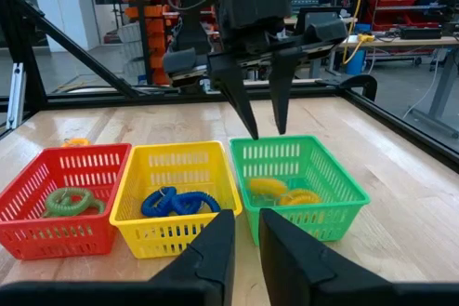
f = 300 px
[INFO] the green basket at <289, 158> distance (gripper tips): 29 centimetres
[INFO] fingertips to the yellow basket at <188, 166>: 28 centimetres
